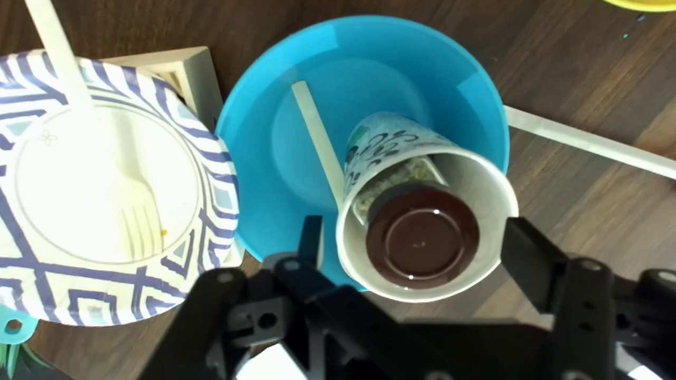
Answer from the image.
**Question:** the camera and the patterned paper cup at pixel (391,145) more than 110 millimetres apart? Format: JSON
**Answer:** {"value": true}

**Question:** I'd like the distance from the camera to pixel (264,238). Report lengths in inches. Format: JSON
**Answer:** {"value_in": 10.1}

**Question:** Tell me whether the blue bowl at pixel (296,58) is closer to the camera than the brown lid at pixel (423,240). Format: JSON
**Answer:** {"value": false}

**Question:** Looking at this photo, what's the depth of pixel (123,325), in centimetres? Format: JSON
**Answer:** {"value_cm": 34.9}

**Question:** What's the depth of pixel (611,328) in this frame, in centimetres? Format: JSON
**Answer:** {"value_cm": 8.6}

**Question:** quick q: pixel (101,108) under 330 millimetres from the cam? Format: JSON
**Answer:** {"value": true}

